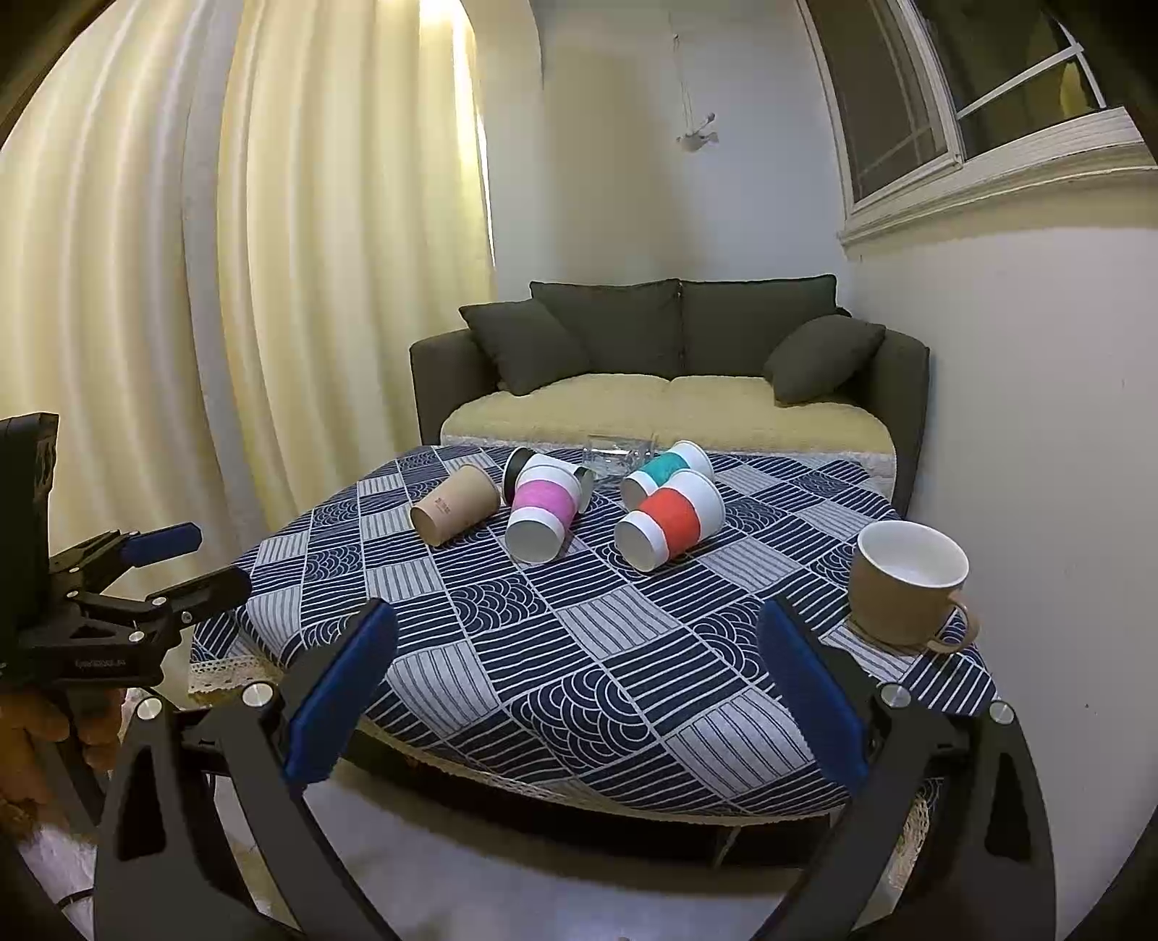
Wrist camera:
Query: An instruction says 'move ___ from the brown mug to reach the pink-banded cup located at (543, 507)' in the camera's view. Which word would make it wrong, right or left?
Result: right
Query: If you edit the photo so the pink-banded cup located at (543, 507) and the brown mug trade places, would the pink-banded cup located at (543, 507) then be on the right or left of the brown mug?
Result: right
Query: To stop the red-banded cup located at (669, 518) from being pushed sideways into the brown paper cup located at (455, 504), which side of the red-banded cup located at (669, 518) should a stopper go on, left or right, as the camera sees it?
Result: left
